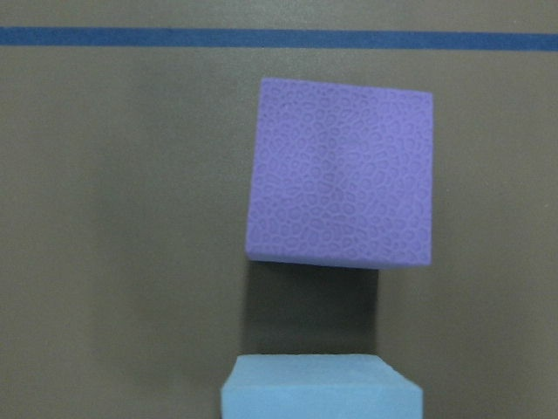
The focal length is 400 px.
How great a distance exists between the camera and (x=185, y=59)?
20.4cm

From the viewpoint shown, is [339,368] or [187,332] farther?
[187,332]

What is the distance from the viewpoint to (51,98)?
0.197 m

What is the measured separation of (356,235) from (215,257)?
0.261 feet

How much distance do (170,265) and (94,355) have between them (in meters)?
0.051

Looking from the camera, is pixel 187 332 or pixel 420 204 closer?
pixel 420 204

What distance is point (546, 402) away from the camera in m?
0.186

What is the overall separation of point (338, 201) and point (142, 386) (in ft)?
0.403

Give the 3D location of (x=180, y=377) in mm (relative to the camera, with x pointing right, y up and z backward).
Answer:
(-44, -76, -180)

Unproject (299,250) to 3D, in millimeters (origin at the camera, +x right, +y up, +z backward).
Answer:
(7, -14, -133)

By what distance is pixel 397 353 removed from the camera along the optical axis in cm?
18.6

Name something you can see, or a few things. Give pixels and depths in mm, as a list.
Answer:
- purple block [340, 195]: 136 mm

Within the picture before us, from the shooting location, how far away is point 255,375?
0.439 feet

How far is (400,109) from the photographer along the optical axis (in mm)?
141

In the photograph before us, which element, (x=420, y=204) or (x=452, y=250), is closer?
(x=420, y=204)

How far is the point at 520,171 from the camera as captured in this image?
0.668ft

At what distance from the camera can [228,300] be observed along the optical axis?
0.186 m

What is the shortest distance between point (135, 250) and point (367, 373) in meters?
0.116
